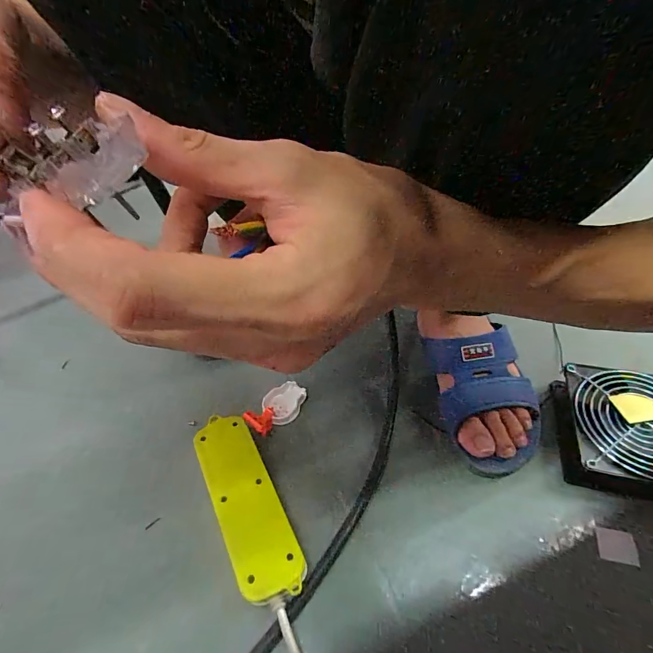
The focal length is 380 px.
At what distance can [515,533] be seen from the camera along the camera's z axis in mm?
342

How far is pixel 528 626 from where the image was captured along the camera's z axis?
1.013 ft

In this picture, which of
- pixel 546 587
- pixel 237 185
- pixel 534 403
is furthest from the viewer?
pixel 534 403

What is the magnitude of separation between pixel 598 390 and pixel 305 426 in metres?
0.30

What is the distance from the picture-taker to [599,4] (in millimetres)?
196

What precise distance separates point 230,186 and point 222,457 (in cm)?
31.3

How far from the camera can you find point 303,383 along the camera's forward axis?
451 mm

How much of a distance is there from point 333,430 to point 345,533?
107 millimetres

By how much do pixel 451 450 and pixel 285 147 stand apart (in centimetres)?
34.4

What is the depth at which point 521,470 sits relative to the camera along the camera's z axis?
368mm

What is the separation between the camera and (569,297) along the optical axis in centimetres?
17.4

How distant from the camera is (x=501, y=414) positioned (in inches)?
15.13

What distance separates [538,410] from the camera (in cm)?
39.0

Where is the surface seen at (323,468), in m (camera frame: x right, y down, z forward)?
(-0.004, 0.148, 0.390)

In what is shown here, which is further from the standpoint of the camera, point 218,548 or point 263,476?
point 218,548

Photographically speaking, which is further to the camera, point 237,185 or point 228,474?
point 228,474

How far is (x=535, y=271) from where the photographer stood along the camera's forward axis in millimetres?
169

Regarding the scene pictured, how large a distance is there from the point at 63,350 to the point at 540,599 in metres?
0.61

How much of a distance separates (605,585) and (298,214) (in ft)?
1.29

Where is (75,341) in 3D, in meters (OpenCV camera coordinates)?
(-0.348, 0.021, 0.519)

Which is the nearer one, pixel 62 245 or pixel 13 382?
pixel 62 245

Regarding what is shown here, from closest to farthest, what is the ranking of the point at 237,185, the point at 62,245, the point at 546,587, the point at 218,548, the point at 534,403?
1. the point at 62,245
2. the point at 237,185
3. the point at 546,587
4. the point at 534,403
5. the point at 218,548

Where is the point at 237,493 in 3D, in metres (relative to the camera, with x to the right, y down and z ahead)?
(-0.083, 0.155, 0.345)
